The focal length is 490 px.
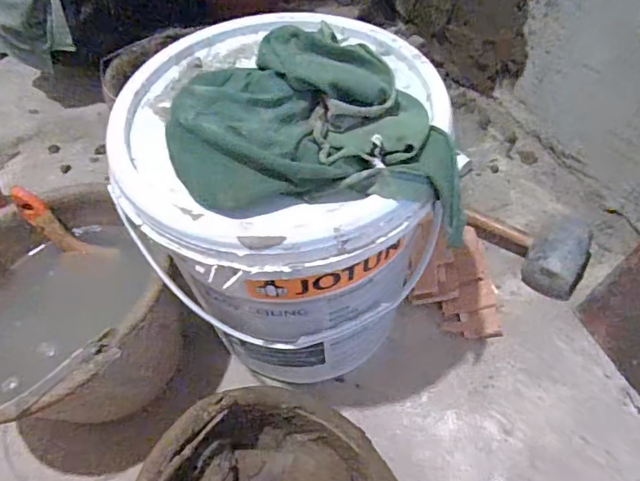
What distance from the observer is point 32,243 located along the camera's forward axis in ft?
2.025

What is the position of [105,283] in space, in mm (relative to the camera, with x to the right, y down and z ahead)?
(-289, 58, 653)

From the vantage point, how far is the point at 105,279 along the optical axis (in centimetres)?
65.2

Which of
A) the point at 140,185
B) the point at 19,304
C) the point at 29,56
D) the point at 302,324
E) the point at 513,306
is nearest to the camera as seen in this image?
the point at 140,185

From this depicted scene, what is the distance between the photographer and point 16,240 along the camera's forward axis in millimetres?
607

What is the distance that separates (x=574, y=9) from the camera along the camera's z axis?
2.224 ft

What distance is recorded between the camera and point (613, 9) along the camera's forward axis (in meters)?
0.623

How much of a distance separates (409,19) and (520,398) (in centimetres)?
83.1

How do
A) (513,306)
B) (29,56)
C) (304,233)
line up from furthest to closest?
(29,56), (513,306), (304,233)

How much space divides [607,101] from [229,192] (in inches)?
23.38

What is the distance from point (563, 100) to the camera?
0.759 meters

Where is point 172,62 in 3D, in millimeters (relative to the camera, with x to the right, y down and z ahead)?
(-152, -183, 498)

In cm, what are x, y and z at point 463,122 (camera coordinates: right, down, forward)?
(27.5, -22.5, 93.0)

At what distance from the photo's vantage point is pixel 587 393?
23.65 inches

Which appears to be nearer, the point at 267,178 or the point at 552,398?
the point at 267,178

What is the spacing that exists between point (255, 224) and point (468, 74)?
754mm

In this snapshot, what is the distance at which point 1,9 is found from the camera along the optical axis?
845 mm

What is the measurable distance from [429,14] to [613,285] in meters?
0.669

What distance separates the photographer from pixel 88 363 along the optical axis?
459 mm

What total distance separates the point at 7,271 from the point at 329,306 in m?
0.417

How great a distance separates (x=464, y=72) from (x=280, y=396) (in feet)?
2.527

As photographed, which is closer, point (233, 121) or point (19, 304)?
point (233, 121)

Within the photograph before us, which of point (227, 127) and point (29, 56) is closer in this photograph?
point (227, 127)
